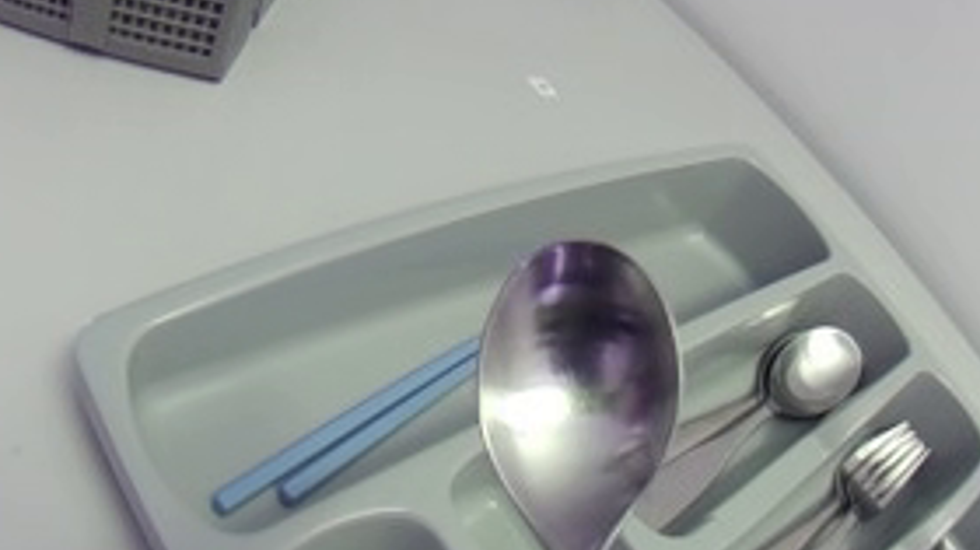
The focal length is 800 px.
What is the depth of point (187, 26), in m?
0.300
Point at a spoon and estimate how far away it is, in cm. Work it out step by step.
Position in the image: (575, 341)
Edges: (488, 448), (663, 448)
Span in pixels = 663 - 488 = 175 px
True span ≈ 2.3 cm
Depth = focal length · true span / span in pixels = 800 · 2.3 / 175 = 10.5 cm
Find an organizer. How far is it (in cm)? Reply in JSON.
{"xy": [236, 359], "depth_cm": 24.8}
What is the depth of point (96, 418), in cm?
19.1
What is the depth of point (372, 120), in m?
0.370
